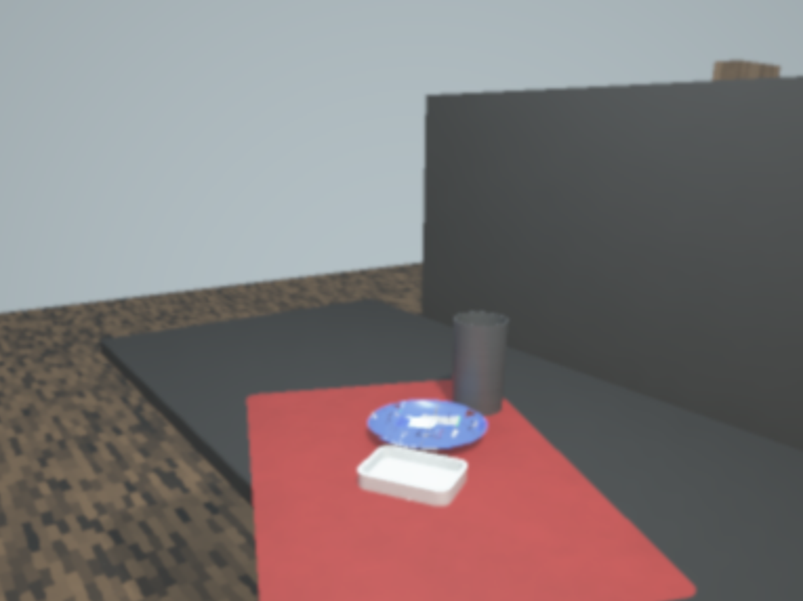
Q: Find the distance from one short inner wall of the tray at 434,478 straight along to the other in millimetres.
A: approx. 100mm
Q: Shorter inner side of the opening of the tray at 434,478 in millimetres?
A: approx. 69mm
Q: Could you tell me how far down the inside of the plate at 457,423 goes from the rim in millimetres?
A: approx. 13mm
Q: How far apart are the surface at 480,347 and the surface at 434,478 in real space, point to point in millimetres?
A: approx. 215mm
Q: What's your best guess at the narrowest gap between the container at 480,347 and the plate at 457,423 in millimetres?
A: approx. 10mm
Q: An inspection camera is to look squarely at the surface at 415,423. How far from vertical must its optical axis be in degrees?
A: approx. 2 degrees
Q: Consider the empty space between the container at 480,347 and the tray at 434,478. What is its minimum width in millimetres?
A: approx. 164mm
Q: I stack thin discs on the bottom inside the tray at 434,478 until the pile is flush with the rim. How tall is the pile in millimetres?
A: approx. 14mm
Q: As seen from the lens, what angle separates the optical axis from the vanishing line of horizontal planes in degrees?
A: approx. 14 degrees
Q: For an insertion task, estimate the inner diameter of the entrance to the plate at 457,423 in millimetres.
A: approx. 148mm
